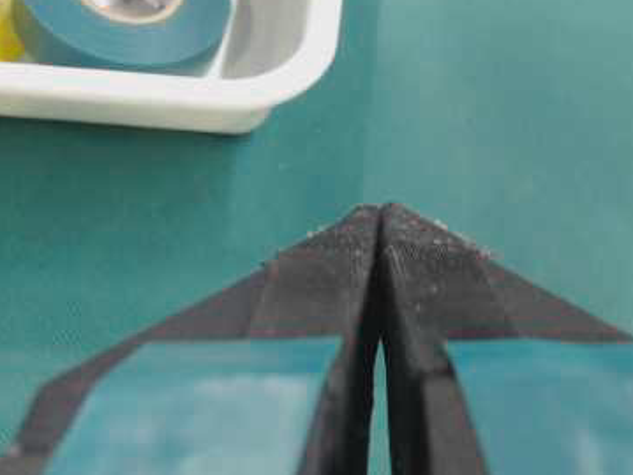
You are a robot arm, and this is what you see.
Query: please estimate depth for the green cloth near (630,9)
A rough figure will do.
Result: 375 mm.
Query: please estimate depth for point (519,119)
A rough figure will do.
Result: 339 mm.
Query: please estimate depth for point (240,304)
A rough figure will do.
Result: 106 mm.
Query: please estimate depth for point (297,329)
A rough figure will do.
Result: 102 mm.
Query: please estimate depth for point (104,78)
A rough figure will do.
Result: 298 mm.
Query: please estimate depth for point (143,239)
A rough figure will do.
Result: 305 mm.
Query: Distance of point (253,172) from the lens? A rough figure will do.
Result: 322 mm.
